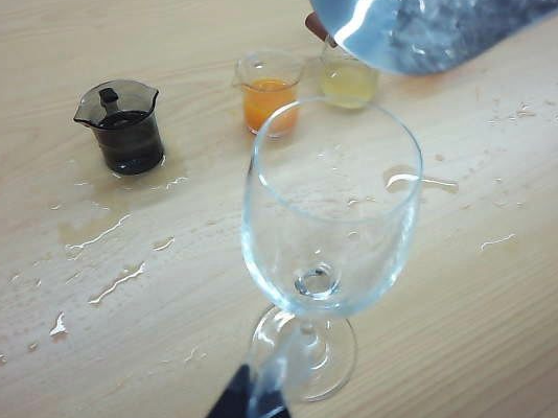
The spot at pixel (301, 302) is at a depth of 0.23 metres.
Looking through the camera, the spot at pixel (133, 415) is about 0.30 metres away.
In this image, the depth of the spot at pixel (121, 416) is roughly 0.30 metres.
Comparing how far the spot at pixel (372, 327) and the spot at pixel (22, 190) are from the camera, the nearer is the spot at pixel (372, 327).
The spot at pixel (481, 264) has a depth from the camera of 0.37 metres.
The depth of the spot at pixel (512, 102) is 0.49 metres.
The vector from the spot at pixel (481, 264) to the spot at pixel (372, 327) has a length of 0.11 metres.
